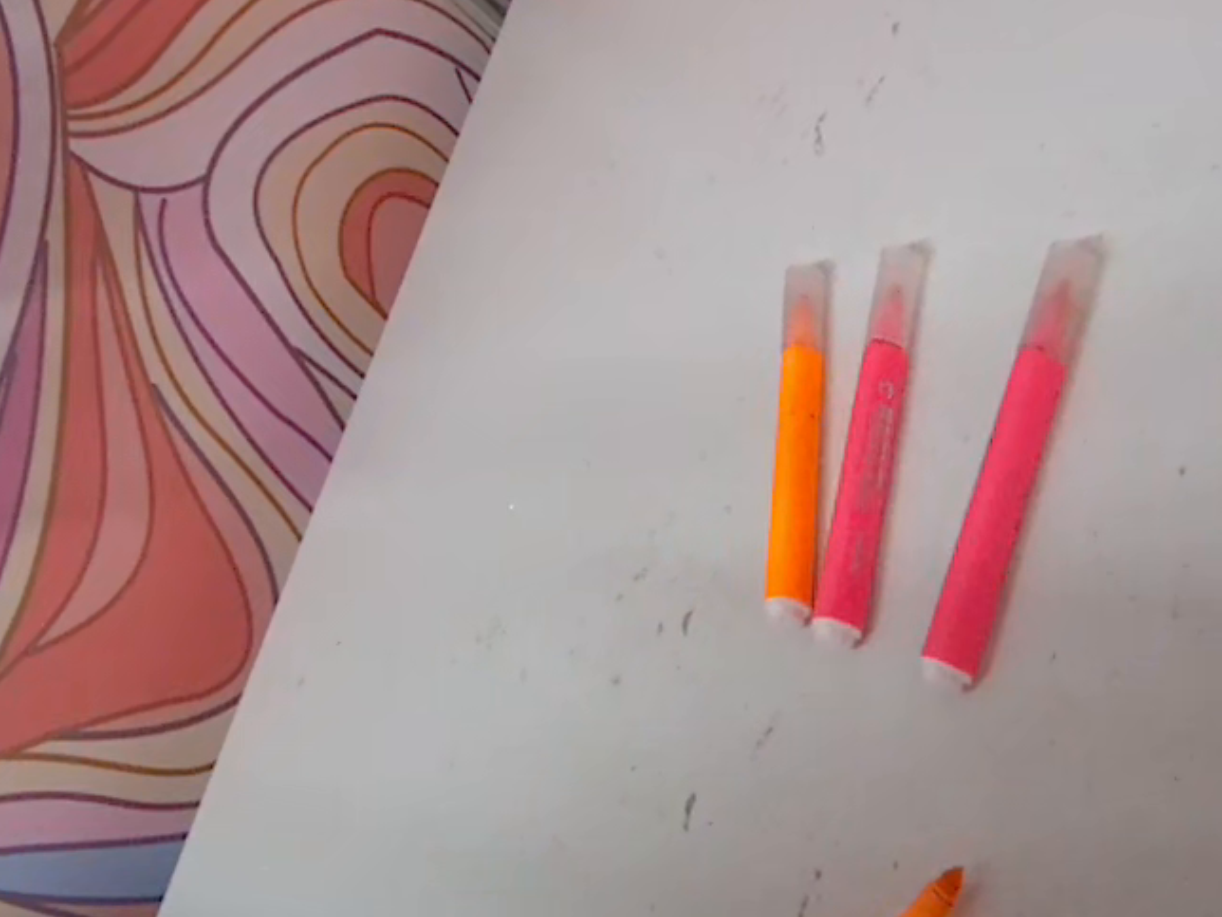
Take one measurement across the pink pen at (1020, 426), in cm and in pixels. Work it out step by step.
Physical size: about 13.8 cm
Opposite edges: (946, 682), (1076, 239)
Size in pixels = sqrt((1076 - 946)^2 + (682 - 239)^2) = 462 px
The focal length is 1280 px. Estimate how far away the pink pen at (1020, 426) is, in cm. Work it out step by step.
Distance from the camera = focal length * physical size / size in pixels = 1280 * 13.8 / 462 = 38.2 cm
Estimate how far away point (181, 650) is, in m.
0.70
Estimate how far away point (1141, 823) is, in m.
0.32
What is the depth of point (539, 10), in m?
0.80
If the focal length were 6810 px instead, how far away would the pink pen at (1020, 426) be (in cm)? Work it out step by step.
Distance from the camera = focal length * physical size / size in pixels = 6810 * 13.8 / 462 = 203.4 cm
